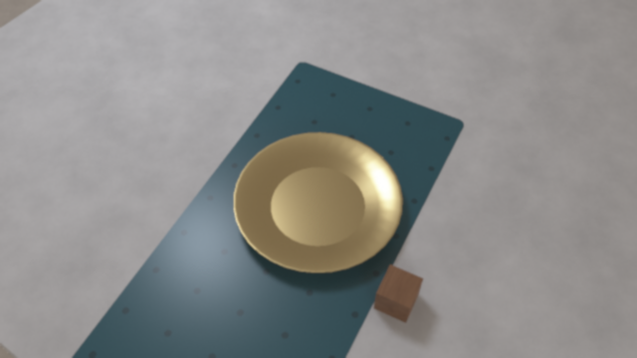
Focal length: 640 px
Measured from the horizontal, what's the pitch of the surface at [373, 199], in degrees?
~23 degrees.

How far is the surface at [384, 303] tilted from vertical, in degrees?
~0 degrees.

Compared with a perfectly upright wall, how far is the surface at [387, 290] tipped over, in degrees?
~89 degrees.

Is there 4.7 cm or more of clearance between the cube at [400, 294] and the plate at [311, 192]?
Nope.

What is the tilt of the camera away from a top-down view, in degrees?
~36 degrees.

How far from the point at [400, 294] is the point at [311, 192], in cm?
~17.6 cm.

